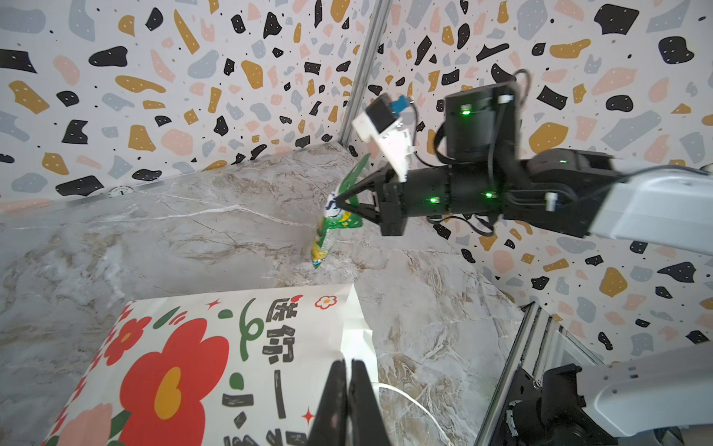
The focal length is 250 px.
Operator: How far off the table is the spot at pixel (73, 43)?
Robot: It's 8.6 in up.
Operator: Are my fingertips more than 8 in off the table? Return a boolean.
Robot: true
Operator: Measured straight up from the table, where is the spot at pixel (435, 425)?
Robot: It's 0.0 in up.
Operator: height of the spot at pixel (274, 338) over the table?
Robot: Its height is 9.3 in.
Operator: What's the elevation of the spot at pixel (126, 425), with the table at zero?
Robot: It's 7.6 in up.
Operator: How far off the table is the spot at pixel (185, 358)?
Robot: Its height is 8.1 in.
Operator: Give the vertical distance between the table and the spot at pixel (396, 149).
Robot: It's 11.4 in up.
